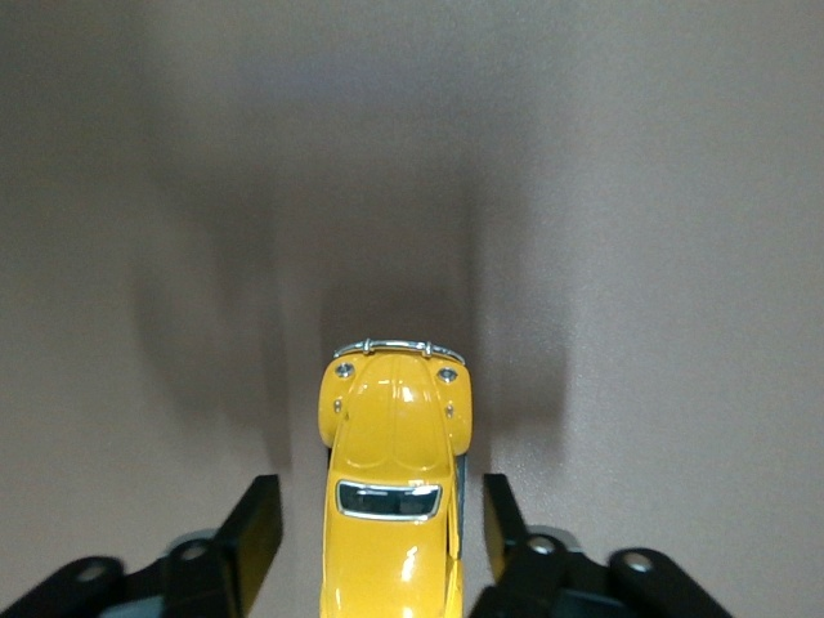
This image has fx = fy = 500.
How far is the fingertip position from the yellow beetle car located at (395, 398)? No need to be exact.
Answer:
Looks like 2 inches.
